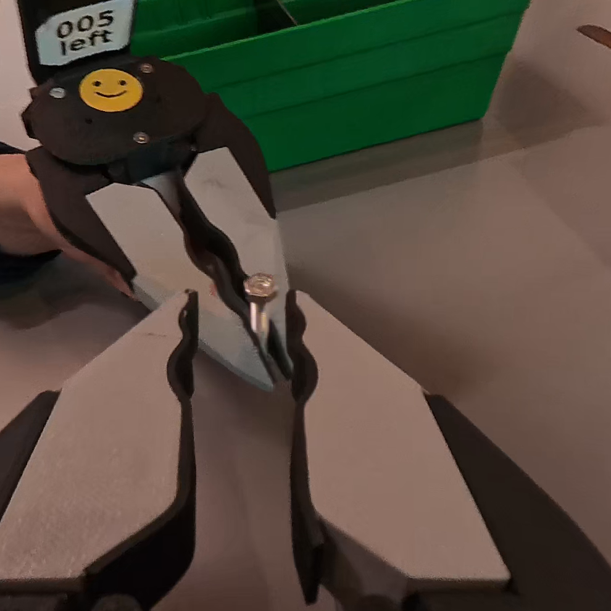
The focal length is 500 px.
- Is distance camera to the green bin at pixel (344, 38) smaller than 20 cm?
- nope
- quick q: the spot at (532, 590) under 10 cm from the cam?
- yep
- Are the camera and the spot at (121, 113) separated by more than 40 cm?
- nope
